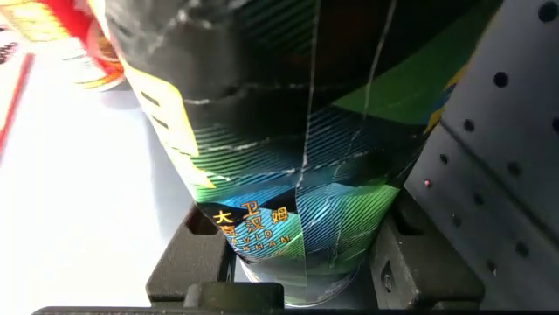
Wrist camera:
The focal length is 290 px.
How far does the camera sit from the surface at [117, 230]? Roughly is fine. Don't use digits.
Answer: two hundred millimetres
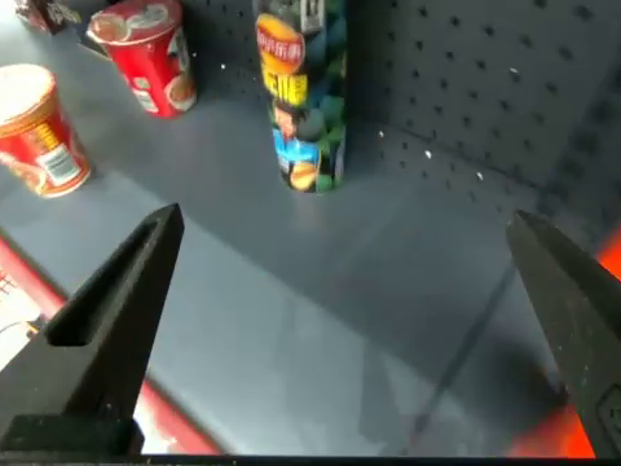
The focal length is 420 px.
How far does the camera sit from the surface at [423, 77]? Roughly is fine. Don't use digits.
Answer: three hundred forty-seven millimetres
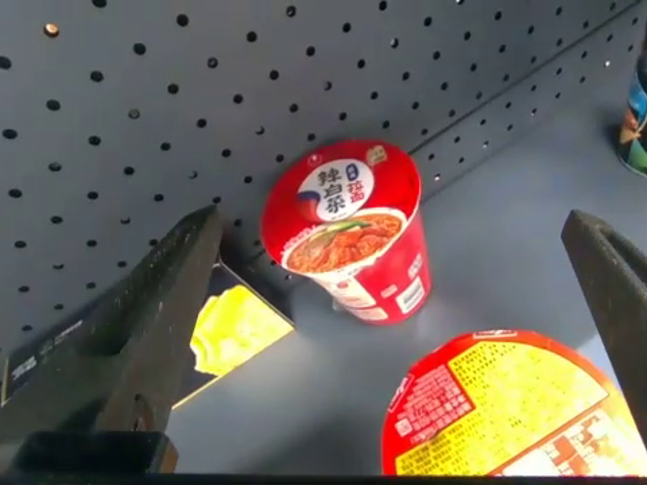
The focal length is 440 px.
How far does the camera sit from the surface at [33, 314]? Roughly is fine. Don't use digits.
Answer: two hundred ninety-five millimetres
